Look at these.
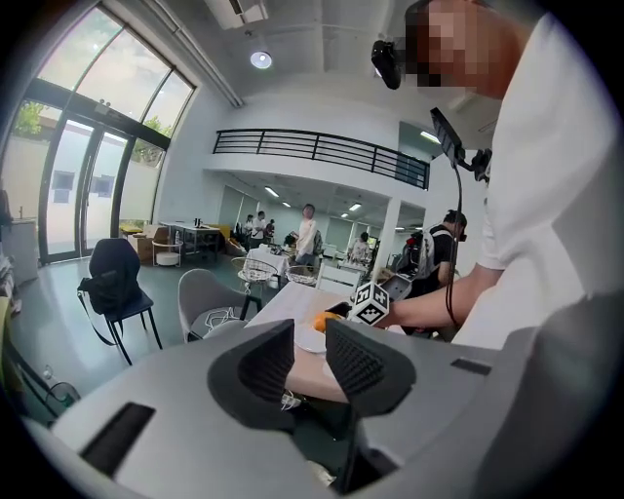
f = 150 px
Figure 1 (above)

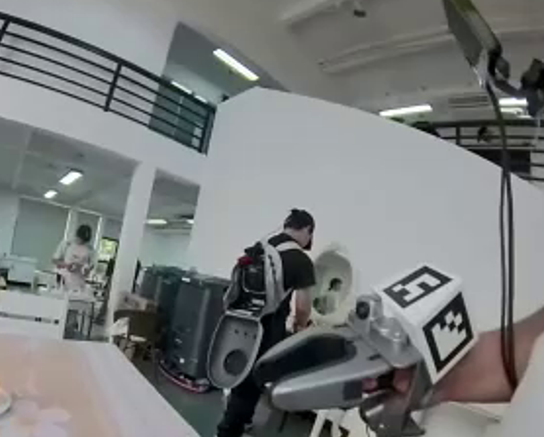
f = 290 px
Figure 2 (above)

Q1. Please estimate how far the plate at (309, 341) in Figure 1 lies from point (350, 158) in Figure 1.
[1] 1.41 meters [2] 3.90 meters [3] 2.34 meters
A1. [2]

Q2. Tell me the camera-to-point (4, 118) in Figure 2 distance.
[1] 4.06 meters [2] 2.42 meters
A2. [2]

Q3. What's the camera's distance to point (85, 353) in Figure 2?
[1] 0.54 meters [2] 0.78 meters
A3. [2]

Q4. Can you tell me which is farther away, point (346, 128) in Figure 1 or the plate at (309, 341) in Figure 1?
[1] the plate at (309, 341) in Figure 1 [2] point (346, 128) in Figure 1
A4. [2]

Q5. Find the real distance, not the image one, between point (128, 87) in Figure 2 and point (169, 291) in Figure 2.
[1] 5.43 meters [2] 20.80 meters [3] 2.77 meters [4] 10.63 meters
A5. [3]

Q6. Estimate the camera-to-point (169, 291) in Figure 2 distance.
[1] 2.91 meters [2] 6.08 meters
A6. [1]

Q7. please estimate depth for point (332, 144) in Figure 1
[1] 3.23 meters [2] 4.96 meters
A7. [1]

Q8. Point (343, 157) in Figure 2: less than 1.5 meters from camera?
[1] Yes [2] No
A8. [2]

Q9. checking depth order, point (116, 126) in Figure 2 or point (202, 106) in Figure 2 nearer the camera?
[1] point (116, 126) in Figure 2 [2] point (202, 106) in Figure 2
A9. [1]

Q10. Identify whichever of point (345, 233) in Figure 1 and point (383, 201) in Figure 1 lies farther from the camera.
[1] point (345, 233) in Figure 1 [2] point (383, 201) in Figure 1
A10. [1]

